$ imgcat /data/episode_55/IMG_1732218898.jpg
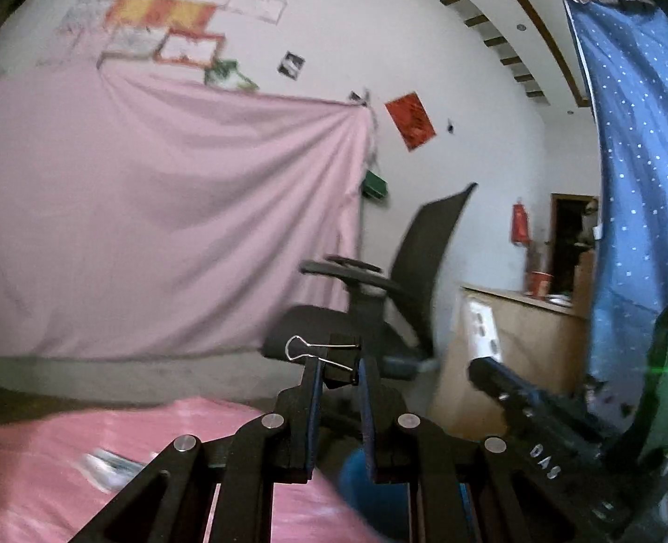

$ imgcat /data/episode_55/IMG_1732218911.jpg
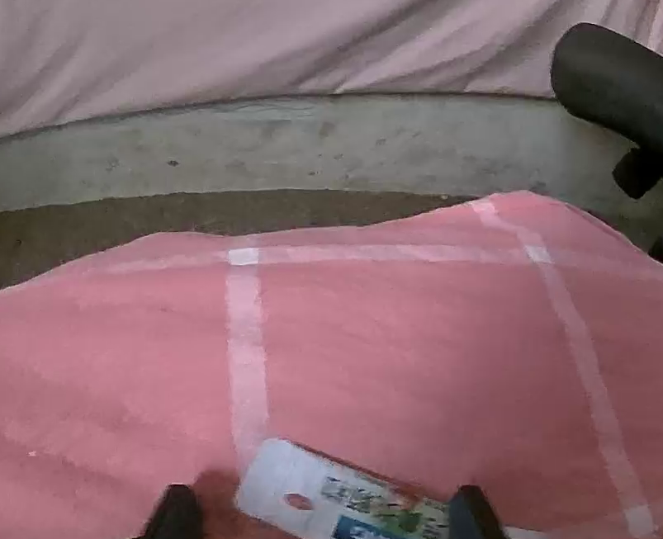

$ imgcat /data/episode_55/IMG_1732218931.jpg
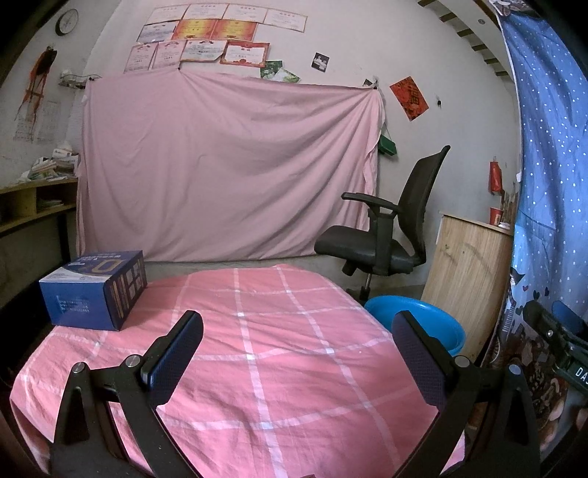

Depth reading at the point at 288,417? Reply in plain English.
Close to 0.17 m.

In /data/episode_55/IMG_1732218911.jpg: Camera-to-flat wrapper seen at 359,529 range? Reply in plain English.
About 0.10 m from the camera.

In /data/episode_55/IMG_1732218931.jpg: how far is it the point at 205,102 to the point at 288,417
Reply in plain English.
They're about 1.35 m apart.

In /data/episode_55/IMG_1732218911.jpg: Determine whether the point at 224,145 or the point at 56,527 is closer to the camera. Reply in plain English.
the point at 56,527

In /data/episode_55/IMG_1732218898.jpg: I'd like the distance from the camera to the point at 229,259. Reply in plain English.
1.03 m from the camera.

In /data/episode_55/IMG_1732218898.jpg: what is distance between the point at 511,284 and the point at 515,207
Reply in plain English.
Estimated: 0.74 m.

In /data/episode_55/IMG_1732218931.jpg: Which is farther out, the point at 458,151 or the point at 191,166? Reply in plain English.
The point at 458,151.

